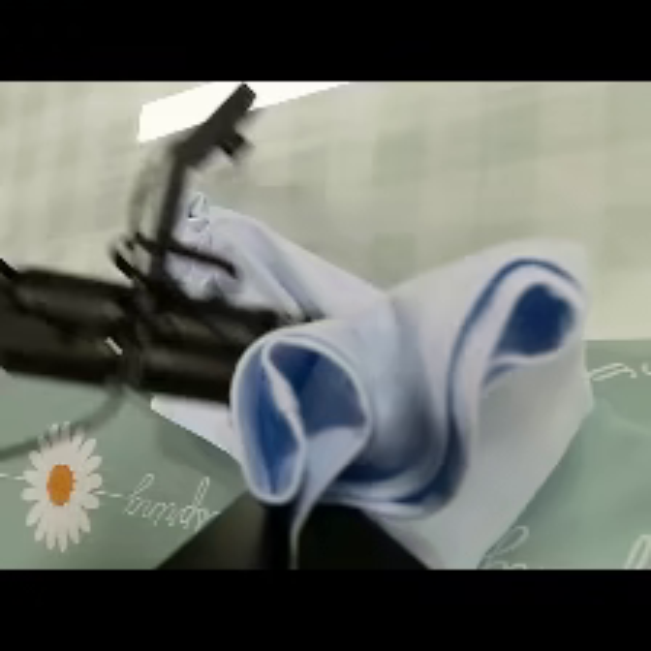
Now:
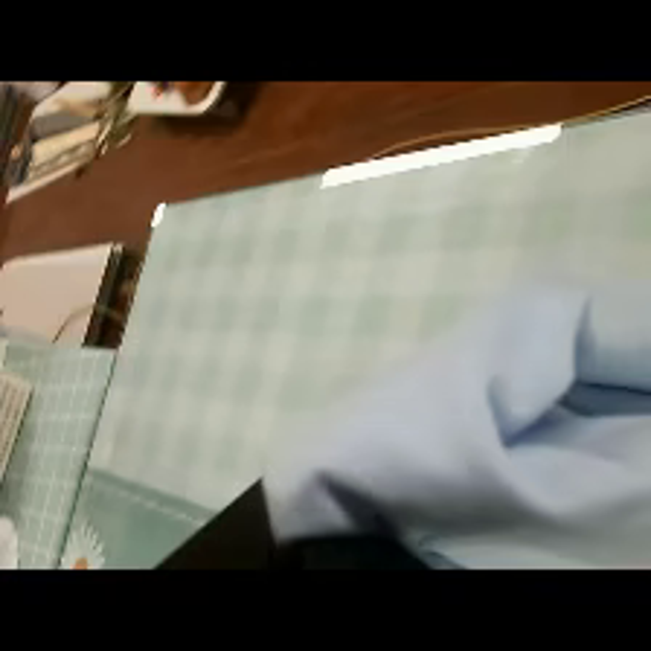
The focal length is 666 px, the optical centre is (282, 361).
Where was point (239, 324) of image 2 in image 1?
[46, 167]
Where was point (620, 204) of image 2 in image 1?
out of view
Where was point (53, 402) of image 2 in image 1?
out of view
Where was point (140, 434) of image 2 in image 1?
out of view
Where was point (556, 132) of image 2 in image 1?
out of view
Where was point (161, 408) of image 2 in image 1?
out of view
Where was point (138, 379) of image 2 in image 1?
out of view
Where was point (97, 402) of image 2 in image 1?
out of view
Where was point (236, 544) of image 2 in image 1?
on the gripper
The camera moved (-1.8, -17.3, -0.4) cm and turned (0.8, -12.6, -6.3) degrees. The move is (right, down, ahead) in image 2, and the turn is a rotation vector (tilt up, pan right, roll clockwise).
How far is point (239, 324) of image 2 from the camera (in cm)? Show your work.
In image 1: (46, 167)
Lens distortion: small
Without the rotation = (46, 167) rotated by (-0.8, 12.6, 6.3) degrees = (222, 170)
Disparity in y = 170 - 324 = -154 px
Pixels from centre = 170 - 361 = -191 px
Depth = (focal length × move down - pixels from centre × move ahead) / disparity = (666 × (-17.3) - (-191) × (-0.4)) / (-154) = (-11521.8 - 76.4) / (-154) = -11598.2 / (-154) = 75.3 cm
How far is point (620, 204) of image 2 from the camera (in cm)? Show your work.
In image 1: out of view, so can't triangulate
Estimated depth ≈ 46.9 cm
